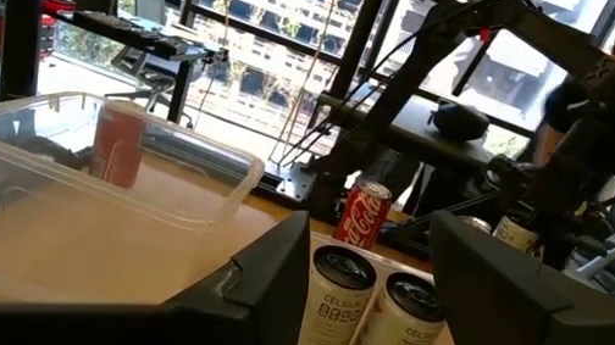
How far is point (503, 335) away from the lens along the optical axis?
6.7cm

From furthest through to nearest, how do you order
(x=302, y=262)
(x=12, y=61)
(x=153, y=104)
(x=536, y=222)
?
(x=153, y=104)
(x=12, y=61)
(x=536, y=222)
(x=302, y=262)

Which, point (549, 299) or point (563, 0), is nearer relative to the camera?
point (549, 299)

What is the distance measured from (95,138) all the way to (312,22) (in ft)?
9.86

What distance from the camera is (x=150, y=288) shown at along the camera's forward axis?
385mm

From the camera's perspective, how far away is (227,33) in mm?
3312

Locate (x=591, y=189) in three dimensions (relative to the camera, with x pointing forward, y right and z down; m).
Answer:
(0.525, 0.392, 0.024)

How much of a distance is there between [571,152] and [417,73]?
0.800ft

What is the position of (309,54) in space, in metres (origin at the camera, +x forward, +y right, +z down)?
(3.300, 0.017, -0.997)

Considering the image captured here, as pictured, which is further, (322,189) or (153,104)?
(153,104)

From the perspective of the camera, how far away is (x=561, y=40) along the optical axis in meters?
0.52

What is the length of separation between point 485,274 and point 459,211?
663 millimetres

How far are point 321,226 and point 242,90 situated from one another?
2896mm

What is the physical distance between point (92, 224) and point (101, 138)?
0.692ft

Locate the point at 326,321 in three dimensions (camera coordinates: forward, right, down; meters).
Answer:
(0.308, 0.015, 0.115)

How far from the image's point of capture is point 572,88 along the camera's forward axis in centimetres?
57.6

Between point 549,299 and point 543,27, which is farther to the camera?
point 543,27

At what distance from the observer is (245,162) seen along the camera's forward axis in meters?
0.51

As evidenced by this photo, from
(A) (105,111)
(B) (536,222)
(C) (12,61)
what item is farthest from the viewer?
(C) (12,61)

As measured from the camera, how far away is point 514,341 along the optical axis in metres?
0.06

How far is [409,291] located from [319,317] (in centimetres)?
7.7

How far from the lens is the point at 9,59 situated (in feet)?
5.94

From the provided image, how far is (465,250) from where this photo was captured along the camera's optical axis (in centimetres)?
8.1
